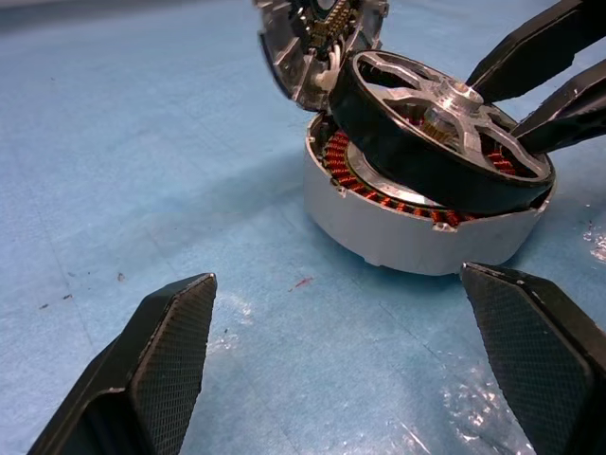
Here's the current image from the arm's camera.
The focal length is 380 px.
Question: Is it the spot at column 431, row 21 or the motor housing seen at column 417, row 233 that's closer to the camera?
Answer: motor housing seen at column 417, row 233

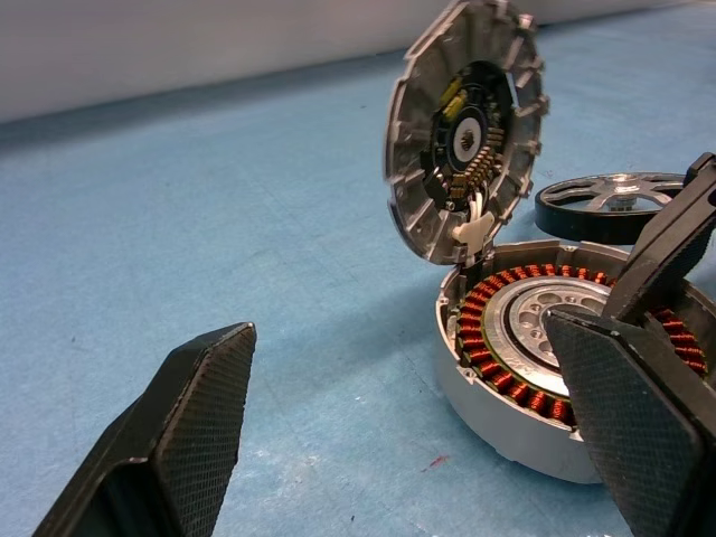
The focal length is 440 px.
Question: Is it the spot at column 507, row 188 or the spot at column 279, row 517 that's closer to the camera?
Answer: spot at column 279, row 517

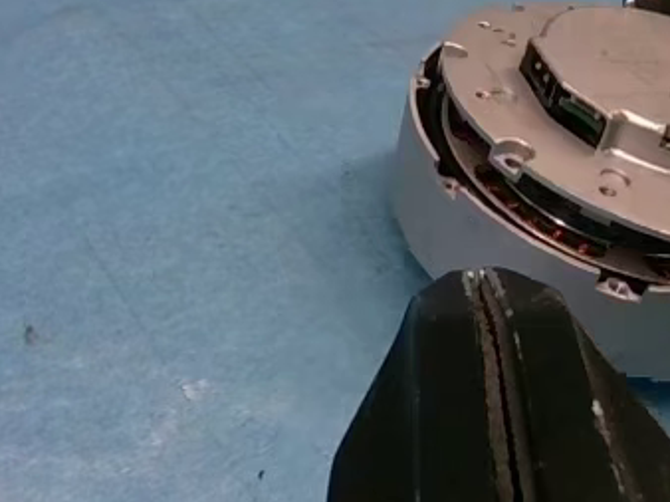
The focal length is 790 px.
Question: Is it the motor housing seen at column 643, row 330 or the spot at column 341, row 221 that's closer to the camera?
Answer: motor housing seen at column 643, row 330

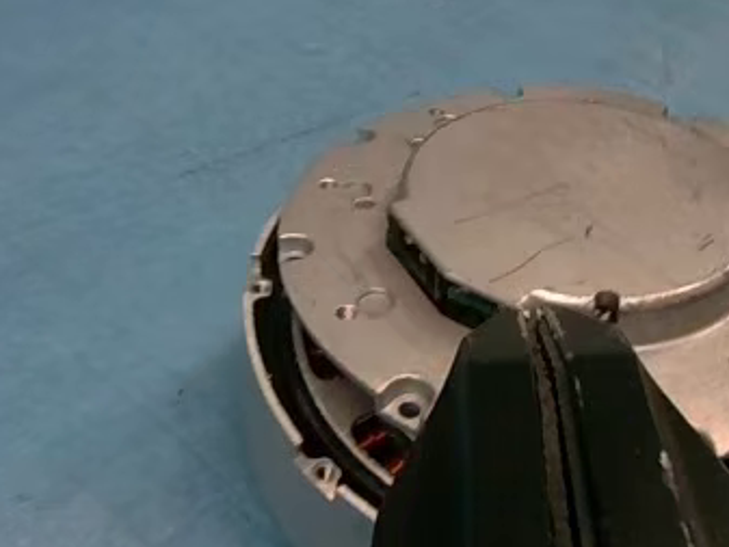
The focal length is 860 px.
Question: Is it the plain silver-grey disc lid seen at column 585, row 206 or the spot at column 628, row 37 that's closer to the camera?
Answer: plain silver-grey disc lid seen at column 585, row 206

